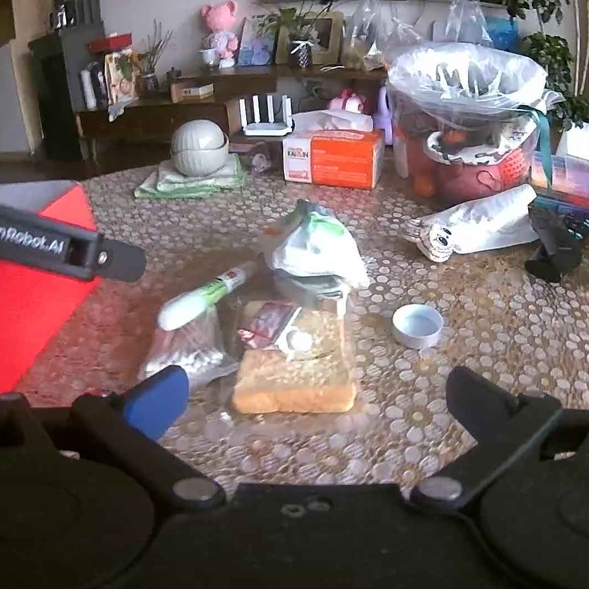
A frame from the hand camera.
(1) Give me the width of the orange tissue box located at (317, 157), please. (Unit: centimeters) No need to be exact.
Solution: approximately 8 centimeters
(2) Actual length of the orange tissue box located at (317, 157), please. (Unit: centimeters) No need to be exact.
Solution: approximately 14 centimeters
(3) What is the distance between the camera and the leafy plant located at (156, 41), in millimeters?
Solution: approximately 2110 millimeters
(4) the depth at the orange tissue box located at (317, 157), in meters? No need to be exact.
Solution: approximately 0.56 meters
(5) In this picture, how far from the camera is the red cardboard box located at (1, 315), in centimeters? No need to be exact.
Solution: approximately 27 centimeters
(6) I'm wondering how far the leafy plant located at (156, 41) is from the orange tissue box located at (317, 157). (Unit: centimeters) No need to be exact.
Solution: approximately 222 centimeters
